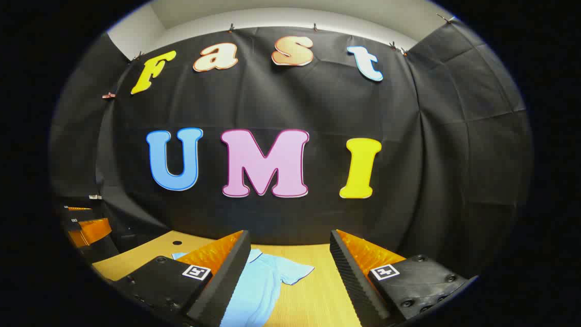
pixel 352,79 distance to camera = 26 inches.
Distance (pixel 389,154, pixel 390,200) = 10 inches.
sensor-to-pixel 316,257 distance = 24 inches.
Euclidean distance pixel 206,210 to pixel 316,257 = 22 inches.
